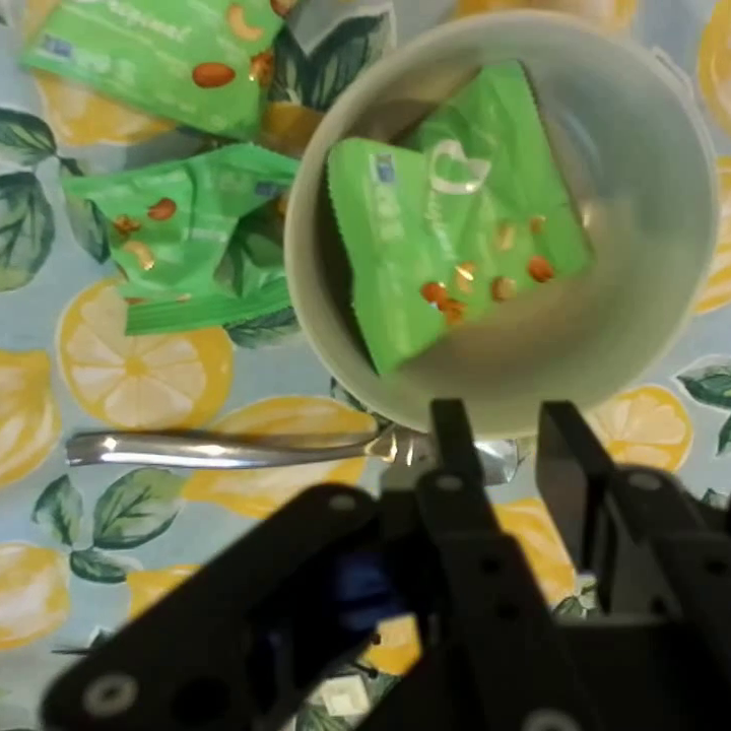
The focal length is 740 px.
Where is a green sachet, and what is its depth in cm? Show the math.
Location: (421, 239)
Edge pixels: (408, 138), (495, 306)
Size in pixels = sqrt((495 - 408)^2 + (306 - 138)^2) = 189 px
True size: about 6.7 cm
Distance from the camera = focal length * true size / size in pixels = 740 * 6.7 / 189 = 26.2 cm
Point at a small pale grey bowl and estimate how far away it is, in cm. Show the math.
Location: (660, 255)
Edge pixels: (308, 147), (691, 305)
Size in pixels = sqrt((691 - 308)^2 + (305 - 147)^2) = 414 px
True size: about 14.1 cm
Distance from the camera = focal length * true size / size in pixels = 740 * 14.1 / 414 = 25.2 cm
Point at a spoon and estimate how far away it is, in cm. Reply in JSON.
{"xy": [239, 449], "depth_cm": 34.3}
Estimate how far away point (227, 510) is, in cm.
36.6
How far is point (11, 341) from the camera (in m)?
0.32
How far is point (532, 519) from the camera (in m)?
0.38
